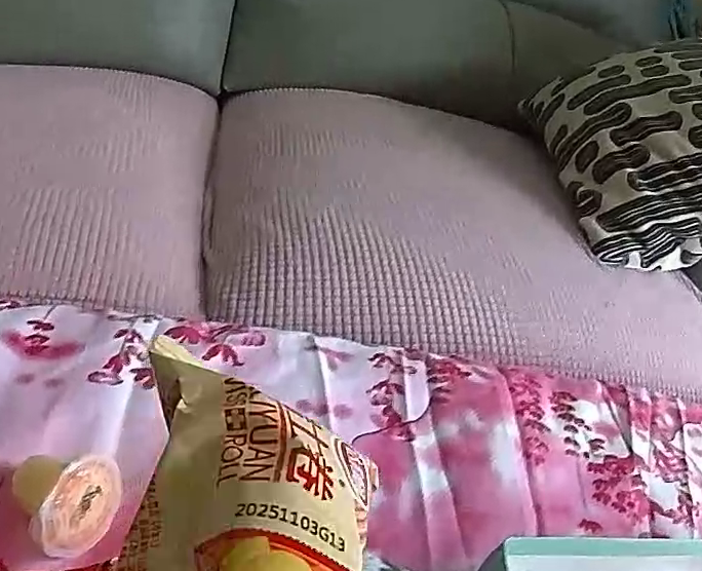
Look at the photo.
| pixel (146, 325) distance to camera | 36.5 cm |
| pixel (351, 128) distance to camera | 74.8 cm |
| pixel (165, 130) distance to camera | 68.4 cm |
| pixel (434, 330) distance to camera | 45.6 cm |
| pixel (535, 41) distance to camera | 93.7 cm |
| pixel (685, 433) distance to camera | 43.7 cm |
